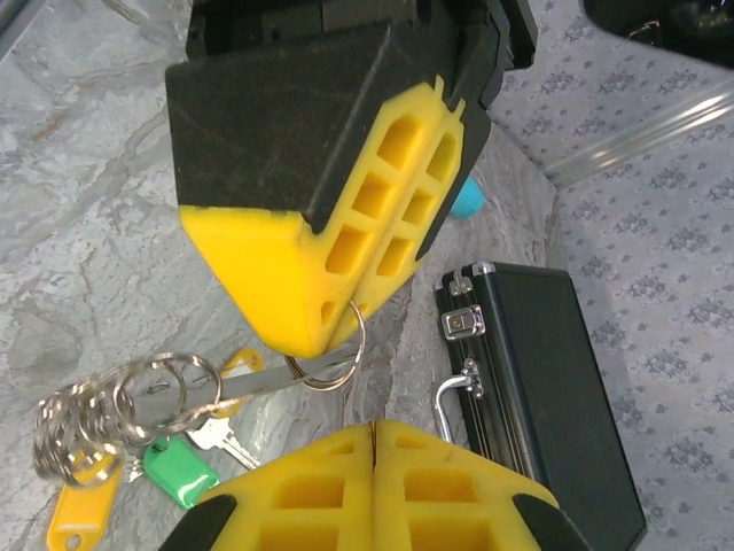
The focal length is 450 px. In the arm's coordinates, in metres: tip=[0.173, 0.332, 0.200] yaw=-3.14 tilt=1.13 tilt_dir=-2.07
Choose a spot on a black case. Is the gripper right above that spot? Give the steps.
Black case: pixel (539, 379)
Spot straight below the gripper: (111, 480)
Offset right in the picture ≈ 0.322 m
Offset up in the picture ≈ 0.088 m
Picture right, in the arm's axes = (cos(yaw), sin(yaw)) = (cos(-3.14), sin(-3.14)) = (-1.000, -0.002)
Picture up, in the arm's axes = (-sin(yaw), cos(yaw)) = (0.002, -1.000)
Move = offset right × picture right + offset up × picture up = 0.322 × (-1.000, -0.002) + 0.088 × (0.002, -1.000) = (-0.322, -0.089) m
New position = tip + move = (0.173, 0.332) + (-0.322, -0.089) = (-0.149, 0.243) m
Distance to move = √((-0.322)² + (-0.089)²) = 0.334 m
Lined up (within 0.02 m)? 0.334 ≥ 0.02, so no
